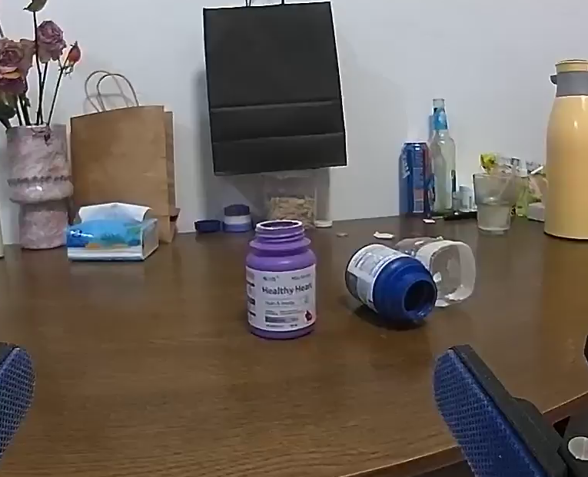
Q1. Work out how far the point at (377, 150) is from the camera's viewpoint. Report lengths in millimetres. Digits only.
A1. 1055

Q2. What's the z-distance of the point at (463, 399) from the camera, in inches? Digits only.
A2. 3.9

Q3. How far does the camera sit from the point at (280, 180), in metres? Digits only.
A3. 0.935

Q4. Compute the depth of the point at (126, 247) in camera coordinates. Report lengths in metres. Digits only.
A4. 0.714

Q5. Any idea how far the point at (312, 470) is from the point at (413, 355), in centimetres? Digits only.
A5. 16.7

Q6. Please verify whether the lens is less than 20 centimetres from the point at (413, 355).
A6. No.

